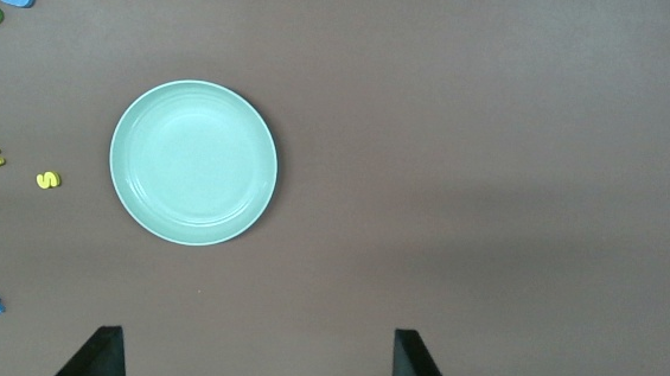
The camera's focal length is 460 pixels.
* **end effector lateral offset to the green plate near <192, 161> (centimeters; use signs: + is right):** -10.9
